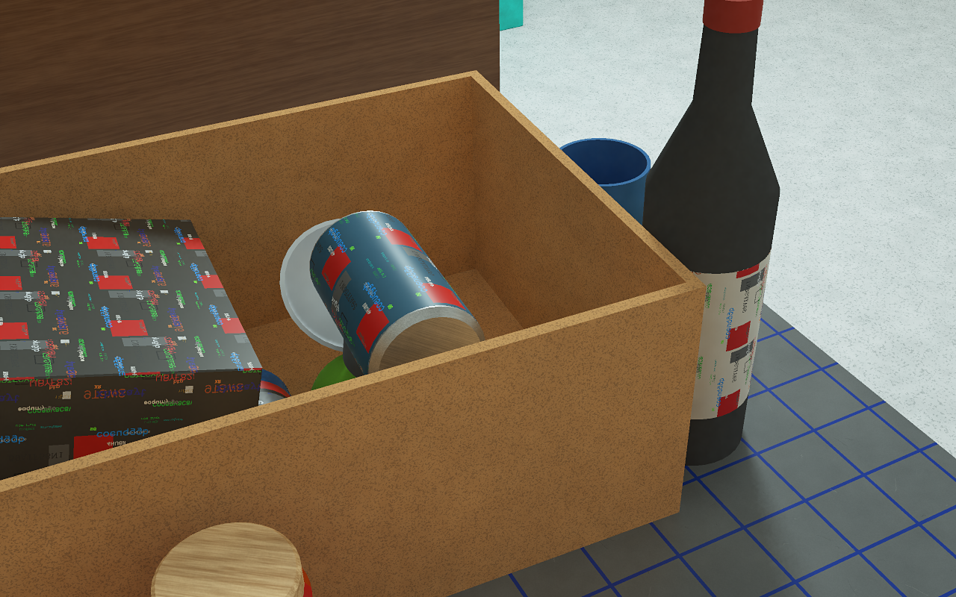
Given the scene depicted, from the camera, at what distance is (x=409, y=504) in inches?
23.40

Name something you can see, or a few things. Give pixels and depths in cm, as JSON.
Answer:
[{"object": "can", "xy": [387, 293], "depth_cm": 59.8}]

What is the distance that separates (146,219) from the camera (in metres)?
0.769

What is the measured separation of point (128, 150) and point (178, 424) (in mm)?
240

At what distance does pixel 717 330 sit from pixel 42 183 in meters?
0.433

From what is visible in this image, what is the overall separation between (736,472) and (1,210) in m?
0.498

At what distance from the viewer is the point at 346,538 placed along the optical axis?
589 millimetres

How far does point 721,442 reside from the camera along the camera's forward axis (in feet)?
2.376

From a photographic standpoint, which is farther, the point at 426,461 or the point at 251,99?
the point at 251,99

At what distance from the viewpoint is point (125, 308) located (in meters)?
0.617

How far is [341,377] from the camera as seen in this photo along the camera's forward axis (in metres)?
0.697

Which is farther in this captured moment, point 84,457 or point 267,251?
point 267,251

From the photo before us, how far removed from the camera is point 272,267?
83.2cm

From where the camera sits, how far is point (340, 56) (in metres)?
1.105

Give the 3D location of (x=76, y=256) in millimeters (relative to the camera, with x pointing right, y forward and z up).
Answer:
(-236, 668, 25)

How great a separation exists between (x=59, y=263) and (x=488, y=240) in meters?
0.329

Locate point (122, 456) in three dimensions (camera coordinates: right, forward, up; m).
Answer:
(-0.157, 0.502, -0.070)

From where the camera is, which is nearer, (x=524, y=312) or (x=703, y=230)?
(x=703, y=230)
